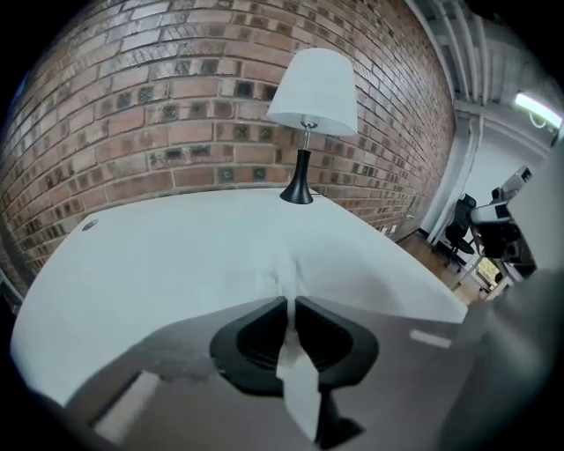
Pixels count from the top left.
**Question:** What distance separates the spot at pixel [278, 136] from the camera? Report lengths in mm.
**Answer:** The spot at pixel [278, 136] sits about 357 millimeters away.

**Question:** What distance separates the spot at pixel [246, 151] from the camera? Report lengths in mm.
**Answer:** The spot at pixel [246, 151] sits about 345 millimeters away.

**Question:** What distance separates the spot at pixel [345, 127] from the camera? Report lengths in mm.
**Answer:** The spot at pixel [345, 127] sits about 216 millimeters away.

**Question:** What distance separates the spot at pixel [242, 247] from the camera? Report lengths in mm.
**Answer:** The spot at pixel [242, 247] sits about 188 millimeters away.

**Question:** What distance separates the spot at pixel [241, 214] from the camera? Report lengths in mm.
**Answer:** The spot at pixel [241, 214] sits about 267 millimeters away.

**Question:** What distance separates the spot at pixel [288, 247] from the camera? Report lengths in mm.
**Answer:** The spot at pixel [288, 247] sits about 200 millimeters away.

